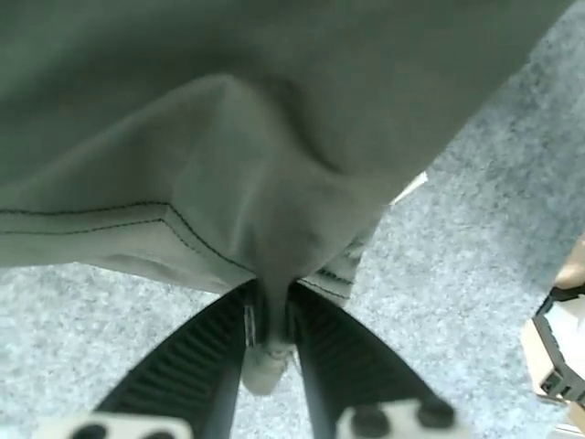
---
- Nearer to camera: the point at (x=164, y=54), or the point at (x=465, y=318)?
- the point at (x=164, y=54)
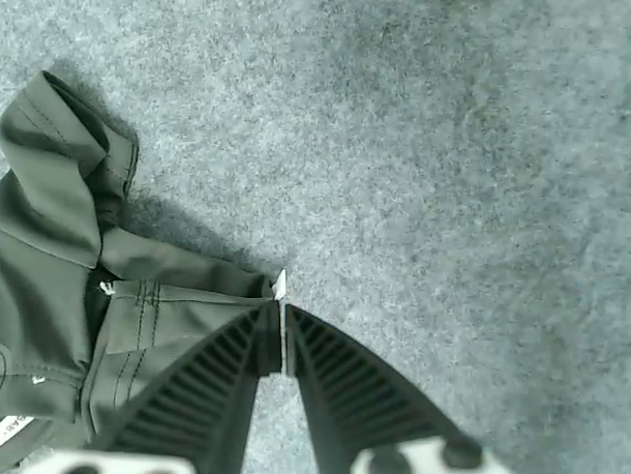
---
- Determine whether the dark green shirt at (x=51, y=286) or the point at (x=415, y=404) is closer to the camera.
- the point at (x=415, y=404)
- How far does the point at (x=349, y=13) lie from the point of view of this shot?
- 8.4 inches
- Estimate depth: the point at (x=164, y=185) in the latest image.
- 9.1 inches
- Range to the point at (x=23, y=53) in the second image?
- 8.8 inches
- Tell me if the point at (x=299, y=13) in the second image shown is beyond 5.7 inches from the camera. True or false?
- true
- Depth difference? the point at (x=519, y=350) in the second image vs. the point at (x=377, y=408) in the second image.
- 5.9 inches
